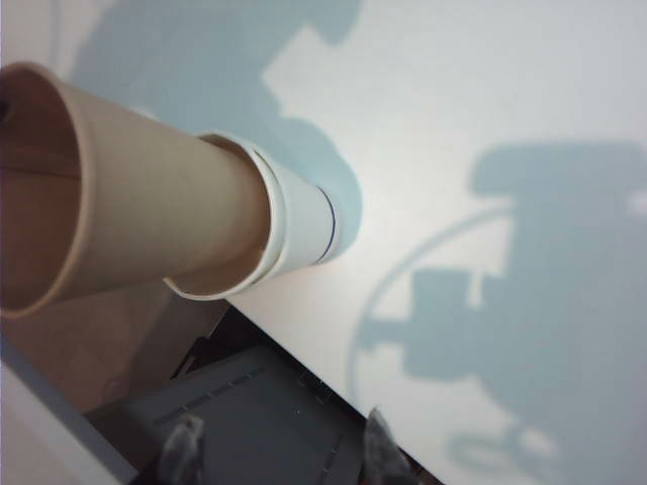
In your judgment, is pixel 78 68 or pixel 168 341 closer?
pixel 78 68

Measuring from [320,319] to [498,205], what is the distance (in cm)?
13.0

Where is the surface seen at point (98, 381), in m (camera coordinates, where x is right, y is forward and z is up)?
(-0.666, 1.335, -0.406)

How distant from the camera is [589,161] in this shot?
0.247 m

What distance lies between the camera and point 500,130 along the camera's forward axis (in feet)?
0.851

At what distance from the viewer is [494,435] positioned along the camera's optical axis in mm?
270

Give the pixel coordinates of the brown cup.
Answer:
(152,201)

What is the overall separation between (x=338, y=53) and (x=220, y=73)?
0.082 meters

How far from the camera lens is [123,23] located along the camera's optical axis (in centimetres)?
33.1

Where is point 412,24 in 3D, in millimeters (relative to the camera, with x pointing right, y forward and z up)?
(49, 270, 127)

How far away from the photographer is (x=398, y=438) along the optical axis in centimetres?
28.7

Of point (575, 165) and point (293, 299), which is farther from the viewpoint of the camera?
point (293, 299)

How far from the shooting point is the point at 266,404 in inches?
31.46

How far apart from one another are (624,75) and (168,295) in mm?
1182

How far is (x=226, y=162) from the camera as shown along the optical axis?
0.560 ft

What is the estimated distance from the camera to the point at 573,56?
0.246 m

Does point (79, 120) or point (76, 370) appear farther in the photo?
point (76, 370)
